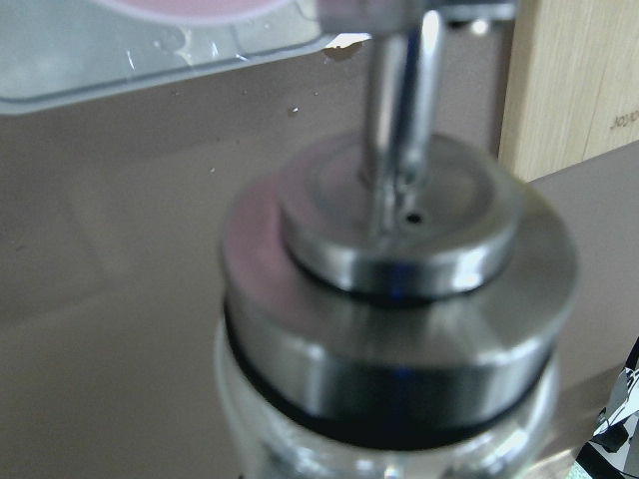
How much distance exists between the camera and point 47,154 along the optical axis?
20.2 centimetres

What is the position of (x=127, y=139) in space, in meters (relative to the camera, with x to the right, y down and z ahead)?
(-0.089, -0.045, 0.212)

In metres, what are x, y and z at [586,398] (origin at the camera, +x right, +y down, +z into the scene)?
(0.387, 0.234, 0.671)

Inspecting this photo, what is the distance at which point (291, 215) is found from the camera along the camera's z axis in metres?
0.167

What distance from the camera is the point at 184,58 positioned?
17.0 centimetres

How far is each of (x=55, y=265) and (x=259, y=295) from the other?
0.128 m

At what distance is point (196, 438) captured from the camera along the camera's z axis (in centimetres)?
35.0

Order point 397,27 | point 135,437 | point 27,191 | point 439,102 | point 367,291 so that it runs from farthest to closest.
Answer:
point 135,437
point 439,102
point 27,191
point 367,291
point 397,27

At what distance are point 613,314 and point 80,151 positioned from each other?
58.2cm

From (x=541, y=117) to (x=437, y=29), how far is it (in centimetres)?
18.2

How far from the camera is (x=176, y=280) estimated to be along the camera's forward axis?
265mm

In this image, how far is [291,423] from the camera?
0.172 meters

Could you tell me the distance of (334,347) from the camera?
150 millimetres

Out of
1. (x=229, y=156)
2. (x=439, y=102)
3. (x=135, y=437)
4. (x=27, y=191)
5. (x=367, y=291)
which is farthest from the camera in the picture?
(x=135, y=437)

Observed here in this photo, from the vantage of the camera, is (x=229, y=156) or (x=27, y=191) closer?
(x=27, y=191)

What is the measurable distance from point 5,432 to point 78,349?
7.3 cm

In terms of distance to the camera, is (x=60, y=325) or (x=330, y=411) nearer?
(x=330, y=411)

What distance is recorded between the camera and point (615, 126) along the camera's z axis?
12.91 inches

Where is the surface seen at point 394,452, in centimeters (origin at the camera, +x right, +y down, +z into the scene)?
(2.6, 7.6, 16.4)

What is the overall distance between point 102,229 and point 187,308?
0.074 metres

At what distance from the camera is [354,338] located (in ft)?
0.496

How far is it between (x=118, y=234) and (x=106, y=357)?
0.284 ft

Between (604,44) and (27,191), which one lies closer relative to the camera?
(27,191)
